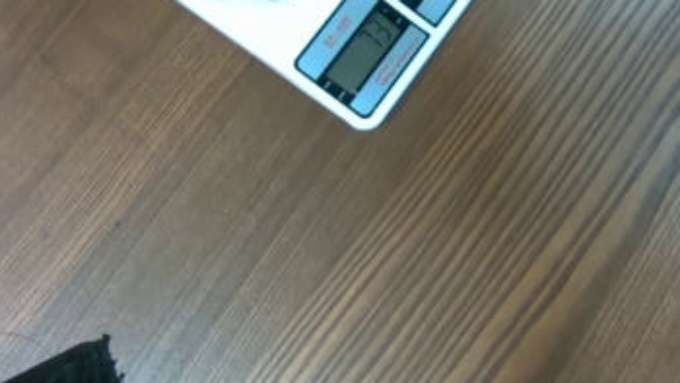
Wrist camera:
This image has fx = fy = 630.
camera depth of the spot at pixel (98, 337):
15 inches
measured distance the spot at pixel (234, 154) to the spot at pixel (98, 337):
5 inches
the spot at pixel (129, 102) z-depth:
16 inches
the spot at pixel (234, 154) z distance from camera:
16 inches
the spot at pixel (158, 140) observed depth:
16 inches
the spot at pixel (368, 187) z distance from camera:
15 inches
